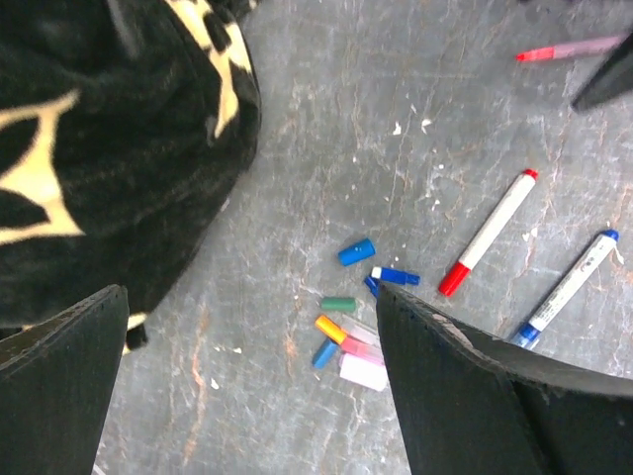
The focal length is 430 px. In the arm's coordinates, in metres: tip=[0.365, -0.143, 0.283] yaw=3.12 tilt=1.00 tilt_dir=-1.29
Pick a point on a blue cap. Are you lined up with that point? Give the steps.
Blue cap: at (328, 346)
Spot straight below the gripper: (374, 273)
Offset right in the picture: about -0.042 m
Offset up in the picture: about -0.068 m
Picture right, in the arm's axes = (cos(yaw), sin(yaw)) = (cos(3.12), sin(3.12)) = (-1.000, 0.022)
Picture up, in the arm's axes = (-sin(yaw), cos(yaw)) = (-0.022, -1.000)
Move = offset right * picture right + offset up * picture up = -0.042 * (-1.000, 0.022) + (-0.068) * (-0.022, -1.000) = (0.043, 0.067) m
Goal = tip + move = (0.365, -0.143) + (0.043, 0.067) = (0.408, -0.076) m
Length of the move = sqrt(0.043^2 + 0.067^2) = 0.080 m
Lined up (within 0.02 m)? 0.080 >= 0.02, so no
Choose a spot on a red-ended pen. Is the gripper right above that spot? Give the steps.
Red-ended pen: at (593, 47)
Spot straight below the gripper: (374, 273)
Offset right in the picture: about 0.172 m
Offset up in the picture: about 0.179 m
Picture right, in the arm's axes = (cos(yaw), sin(yaw)) = (cos(3.12), sin(3.12)) = (-1.000, 0.022)
Picture up, in the arm's axes = (-sin(yaw), cos(yaw)) = (-0.022, -1.000)
Move = offset right * picture right + offset up * picture up = 0.172 * (-1.000, 0.022) + 0.179 * (-0.022, -1.000) = (-0.176, -0.175) m
Goal = tip + move = (0.365, -0.143) + (-0.176, -0.175) = (0.189, -0.318) m
Length of the move = sqrt((-0.176)^2 + (-0.175)^2) = 0.248 m
Lined up (within 0.02 m)? 0.248 >= 0.02, so no
